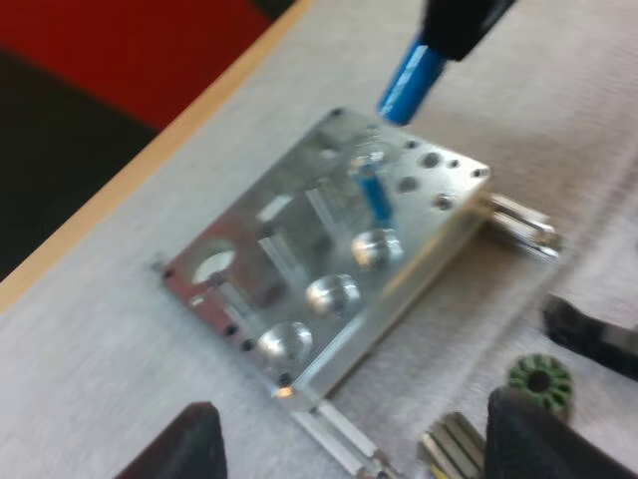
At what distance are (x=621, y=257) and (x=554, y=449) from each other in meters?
0.41

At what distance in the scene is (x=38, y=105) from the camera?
90.0 centimetres

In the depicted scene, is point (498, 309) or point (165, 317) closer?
point (498, 309)

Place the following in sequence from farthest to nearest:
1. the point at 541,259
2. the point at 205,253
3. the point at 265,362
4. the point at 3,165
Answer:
the point at 3,165
the point at 205,253
the point at 541,259
the point at 265,362

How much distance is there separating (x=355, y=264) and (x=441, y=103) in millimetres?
233

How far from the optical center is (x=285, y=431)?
45.1 cm

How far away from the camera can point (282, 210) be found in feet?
1.66

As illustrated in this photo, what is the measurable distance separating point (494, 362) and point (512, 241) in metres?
0.10

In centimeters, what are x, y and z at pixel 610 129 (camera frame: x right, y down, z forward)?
(23.7, -10.3, 52.0)

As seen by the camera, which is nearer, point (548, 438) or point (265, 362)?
point (548, 438)

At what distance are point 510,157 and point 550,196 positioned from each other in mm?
56

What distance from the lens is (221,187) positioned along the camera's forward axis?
2.068ft

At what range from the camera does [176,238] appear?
607mm

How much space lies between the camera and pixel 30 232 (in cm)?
96.4

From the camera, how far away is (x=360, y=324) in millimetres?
428

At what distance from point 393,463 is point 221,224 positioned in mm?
239

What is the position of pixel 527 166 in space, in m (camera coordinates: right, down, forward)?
(0.169, -0.072, 0.524)

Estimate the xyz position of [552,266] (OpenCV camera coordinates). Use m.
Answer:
(0.167, 0.012, 0.462)

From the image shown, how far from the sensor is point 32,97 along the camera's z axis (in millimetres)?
889

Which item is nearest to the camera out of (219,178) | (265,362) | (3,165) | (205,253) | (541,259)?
(265,362)

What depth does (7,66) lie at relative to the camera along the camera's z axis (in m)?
0.85

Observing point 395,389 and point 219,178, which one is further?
point 219,178

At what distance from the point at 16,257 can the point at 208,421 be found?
0.99 m
